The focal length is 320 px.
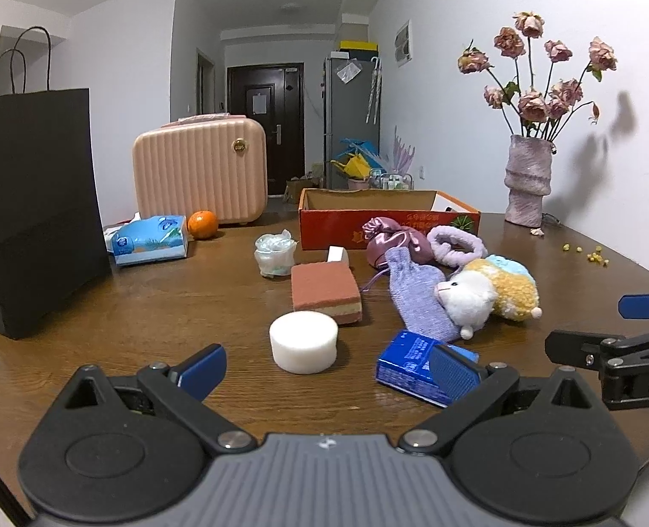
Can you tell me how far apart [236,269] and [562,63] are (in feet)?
3.606

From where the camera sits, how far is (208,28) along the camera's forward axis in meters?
3.008

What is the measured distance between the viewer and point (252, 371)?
0.266 m

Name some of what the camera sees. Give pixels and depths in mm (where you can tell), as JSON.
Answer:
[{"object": "black paper bag", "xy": [37, 205]}, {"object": "blue tissue pack", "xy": [409, 361], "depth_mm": 239}]

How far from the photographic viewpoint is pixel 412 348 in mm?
254

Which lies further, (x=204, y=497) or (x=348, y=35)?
(x=348, y=35)

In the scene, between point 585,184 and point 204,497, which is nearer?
point 204,497

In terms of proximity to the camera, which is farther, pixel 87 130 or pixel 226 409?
pixel 87 130

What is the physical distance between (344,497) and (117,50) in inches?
136.32

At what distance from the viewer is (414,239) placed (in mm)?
462

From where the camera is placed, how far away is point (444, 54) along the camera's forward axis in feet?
4.747

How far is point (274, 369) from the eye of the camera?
10.63 inches

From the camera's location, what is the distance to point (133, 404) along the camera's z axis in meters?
0.081

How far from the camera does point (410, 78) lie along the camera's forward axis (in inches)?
80.37

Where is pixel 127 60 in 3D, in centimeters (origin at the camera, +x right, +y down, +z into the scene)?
(-183.4, -189.1, 208.1)

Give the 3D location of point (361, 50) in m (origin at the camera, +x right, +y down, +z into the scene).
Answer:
(0.381, -2.235, 2.775)

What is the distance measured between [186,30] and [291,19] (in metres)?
1.763

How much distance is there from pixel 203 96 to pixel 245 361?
423.6cm
